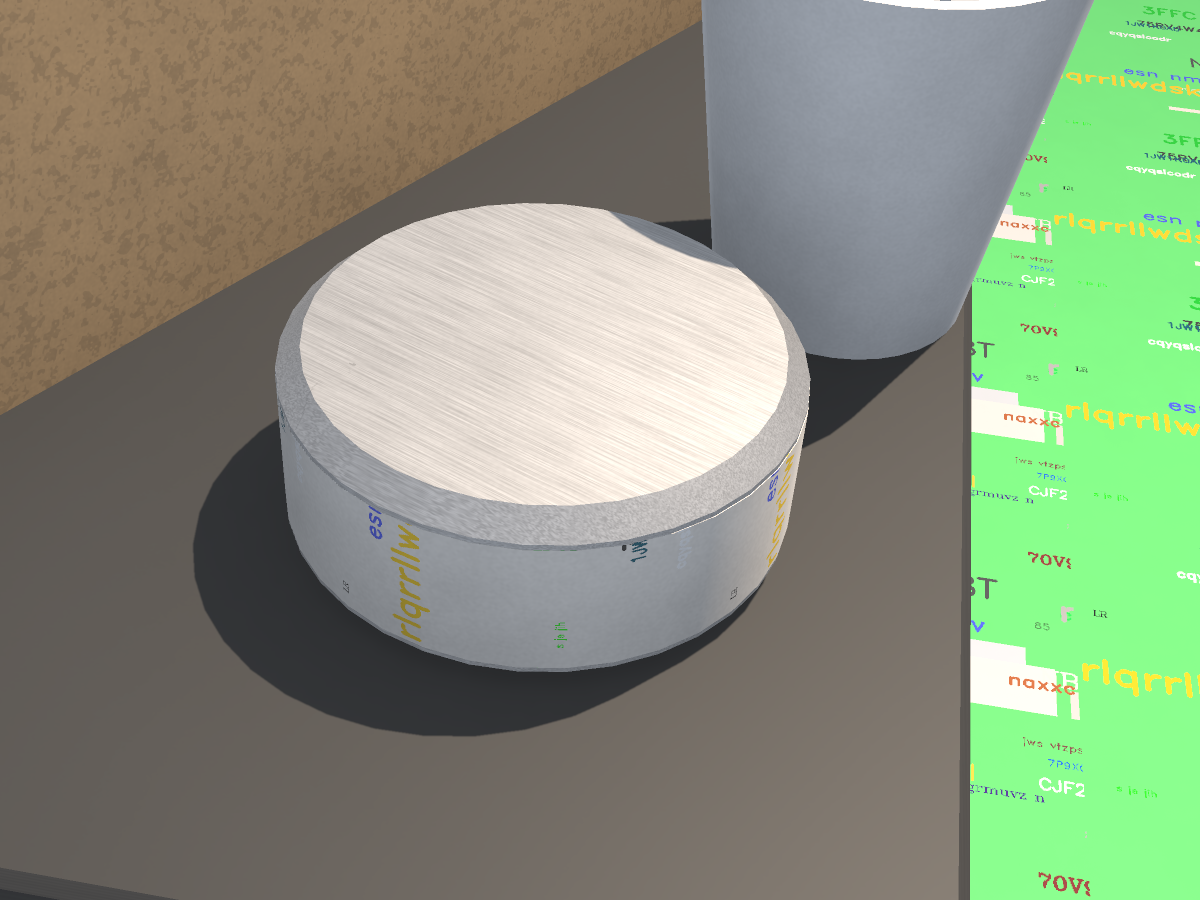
the can seen at 540,435 / point 717,3 distance ... 3.5 inches
point 717,3 vs the can seen at 540,435 depth delta ... 1.5 inches
point 1028,166 distance to camera ... 70.6 inches
depth at point 291,366 ... 10.4 inches
point 722,616 depth (from camera) ... 10.6 inches
point 475,561 depth (from camera) ... 9.6 inches
sensor-to-point 698,294 distance ... 11.1 inches
